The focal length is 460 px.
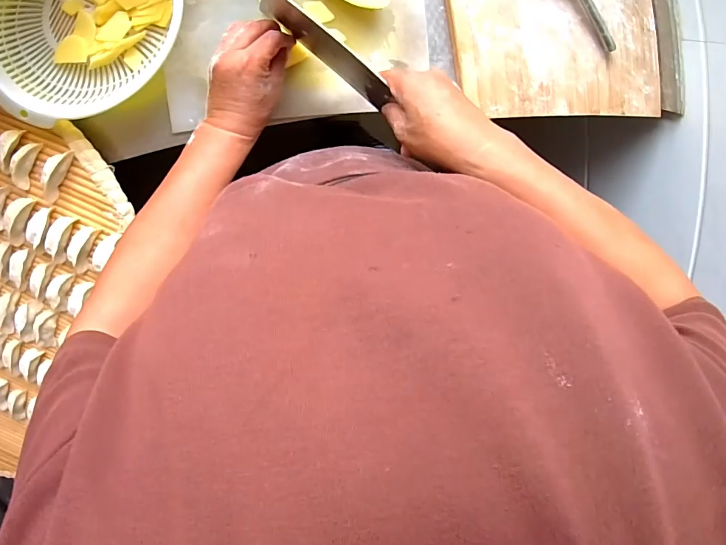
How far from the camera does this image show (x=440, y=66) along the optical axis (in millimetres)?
488

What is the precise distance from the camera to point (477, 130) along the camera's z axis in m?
0.322

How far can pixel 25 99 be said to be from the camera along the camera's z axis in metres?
0.332

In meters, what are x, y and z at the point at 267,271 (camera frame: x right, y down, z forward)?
(-0.043, -0.001, 0.204)

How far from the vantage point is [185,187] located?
1.159 feet

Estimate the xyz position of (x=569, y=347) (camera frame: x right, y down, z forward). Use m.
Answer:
(0.084, 0.028, 0.169)

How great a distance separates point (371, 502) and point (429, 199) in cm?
15.7

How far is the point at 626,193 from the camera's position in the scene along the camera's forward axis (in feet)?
2.316

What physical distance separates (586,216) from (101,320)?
14.35 inches

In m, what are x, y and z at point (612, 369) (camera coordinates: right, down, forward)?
(0.103, 0.036, 0.162)

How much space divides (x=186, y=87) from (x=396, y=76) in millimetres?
236

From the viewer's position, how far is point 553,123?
85.2cm

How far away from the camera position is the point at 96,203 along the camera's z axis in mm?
426

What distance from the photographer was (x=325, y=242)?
21.5cm

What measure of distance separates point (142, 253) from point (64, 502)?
8.28 inches

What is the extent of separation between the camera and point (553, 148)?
879 millimetres

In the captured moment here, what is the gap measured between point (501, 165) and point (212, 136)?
0.247 metres

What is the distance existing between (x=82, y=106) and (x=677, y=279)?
1.801ft
